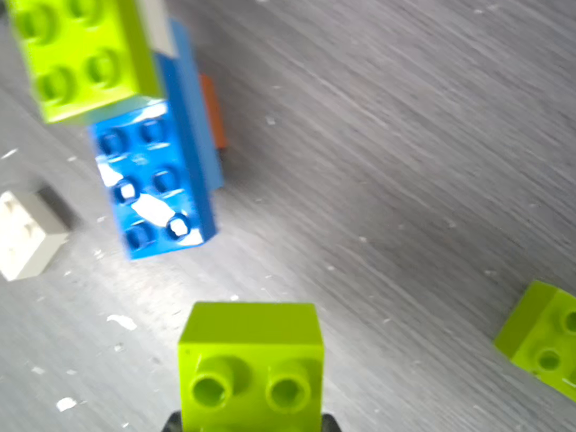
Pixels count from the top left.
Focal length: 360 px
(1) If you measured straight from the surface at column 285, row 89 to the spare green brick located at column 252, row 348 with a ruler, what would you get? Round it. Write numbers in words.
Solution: Five inches
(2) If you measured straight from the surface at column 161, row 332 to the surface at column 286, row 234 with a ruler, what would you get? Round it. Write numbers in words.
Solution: Three inches
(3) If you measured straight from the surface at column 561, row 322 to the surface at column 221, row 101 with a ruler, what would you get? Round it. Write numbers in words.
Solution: Seven inches
